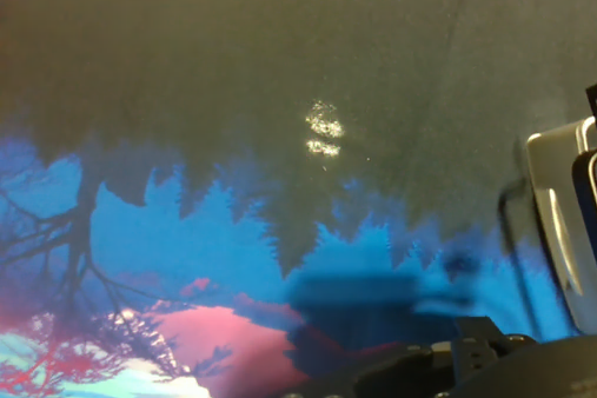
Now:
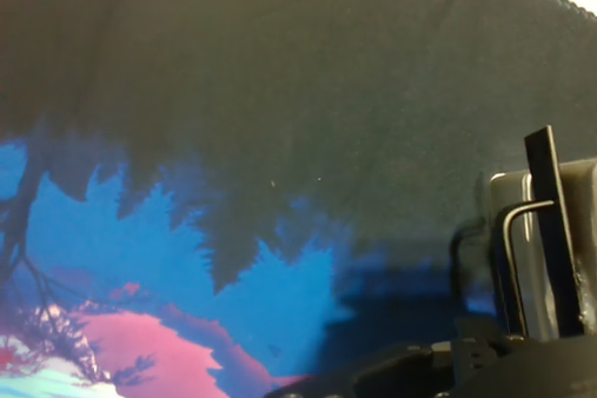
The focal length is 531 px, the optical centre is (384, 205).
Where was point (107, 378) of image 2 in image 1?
[187, 372]
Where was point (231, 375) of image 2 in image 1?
[307, 354]
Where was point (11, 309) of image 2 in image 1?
[84, 316]
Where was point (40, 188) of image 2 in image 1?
[98, 198]
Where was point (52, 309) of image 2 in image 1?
[125, 312]
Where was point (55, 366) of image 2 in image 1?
[135, 366]
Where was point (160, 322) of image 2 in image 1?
[233, 311]
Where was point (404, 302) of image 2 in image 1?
[460, 265]
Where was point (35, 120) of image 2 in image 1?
[86, 131]
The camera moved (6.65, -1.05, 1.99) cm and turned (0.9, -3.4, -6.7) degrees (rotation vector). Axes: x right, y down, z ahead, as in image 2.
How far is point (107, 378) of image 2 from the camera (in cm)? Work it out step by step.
Same point in image 1: (187, 372)
Lens distortion: small
Without the rotation = (187, 372) rotated by (-0.9, 3.4, 6.7) degrees = (203, 356)
Disparity in x = 203 − 107 = 96 px
Pixels from centre = 203 − 384 = -181 px
Depth = (focal length × move right − pixels from centre × move ahead) / disparity = (531 × 6.65 − (-181) × 1.99) / 96 = (3531.15 − (-360.19)) / 96 = 3891.34 / 96 = 40.5 cm
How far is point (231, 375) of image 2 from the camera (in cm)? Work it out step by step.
Same point in image 1: (307, 354)
Lens distortion: small
Without the rotation = (307, 354) rotated by (-0.9, 3.4, 6.7) degrees = (321, 354)
Disparity in x = 321 − 231 = 90 px
Pixels from centre = 321 − 384 = -63 px
Depth = (focal length × move right − pixels from centre × move ahead) / disparity = (531 × 6.65 − (-63) × 1.99) / 90 = (3531.15 − (-125.37)) / 90 = 3656.52 / 90 = 40.6 cm
